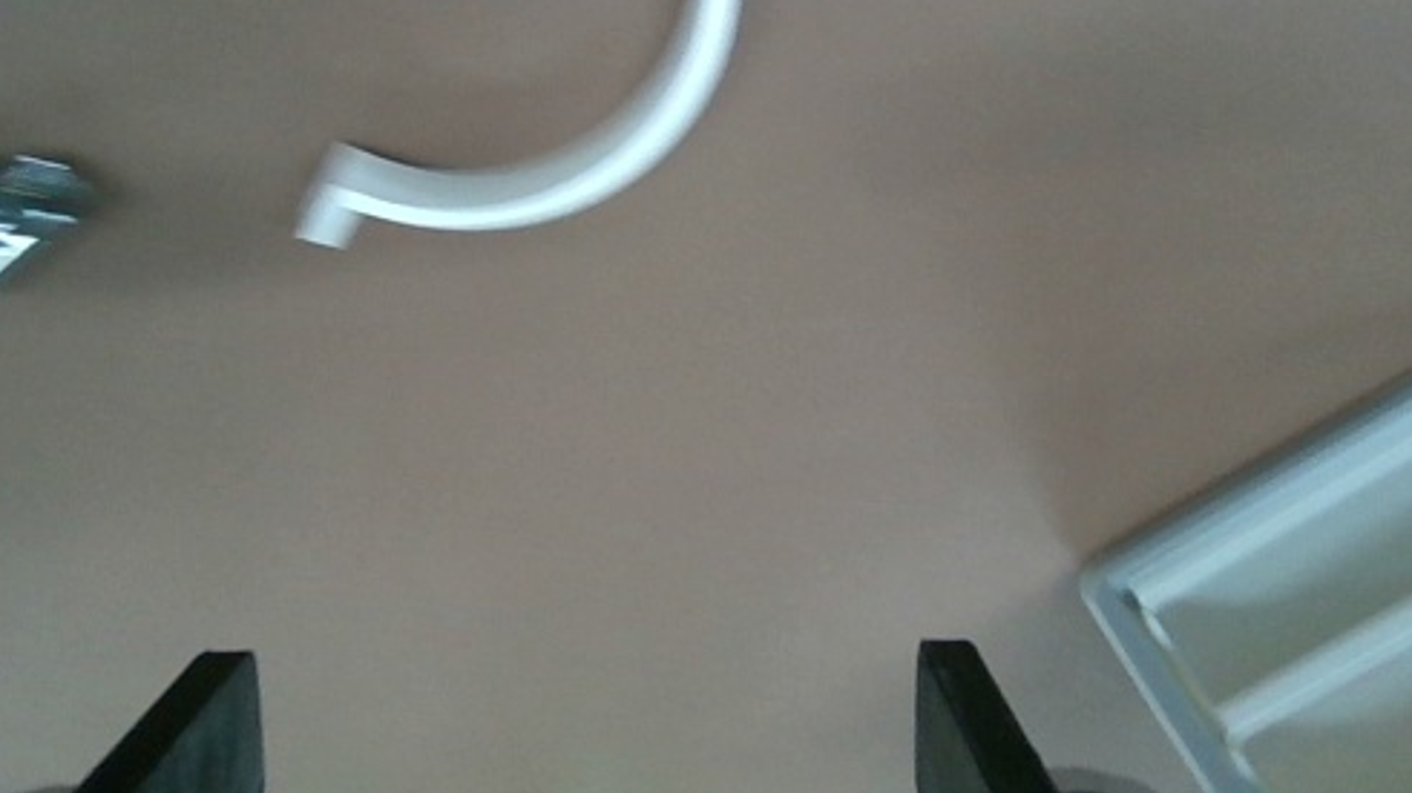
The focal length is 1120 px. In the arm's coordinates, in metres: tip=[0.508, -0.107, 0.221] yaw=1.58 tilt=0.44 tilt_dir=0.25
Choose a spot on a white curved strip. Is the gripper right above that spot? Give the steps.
White curved strip: pixel (358, 182)
Going straight down, the gripper lands at: (550, 100)
Offset right in the picture ≈ -0.062 m
Offset up in the picture ≈ -0.016 m
Picture right, in the arm's axes = (cos(yaw), sin(yaw)) = (cos(1.58), sin(1.58)) = (-0.009, 1.000)
Picture up, in the arm's axes = (-sin(yaw), cos(yaw)) = (-1.000, -0.009)
Move = offset right × picture right + offset up × picture up = -0.062 × (-0.009, 1.000) + (-0.016) × (-1.000, -0.009) = (0.017, -0.062) m
Target = tip + move = (0.508, -0.107) + (0.017, -0.062) = (0.525, -0.169) m
Length of the move = √(0.017² + (-0.062)²) = 0.064 m
Lined up (within 0.02 m)? 0.064 ≥ 0.02, so no
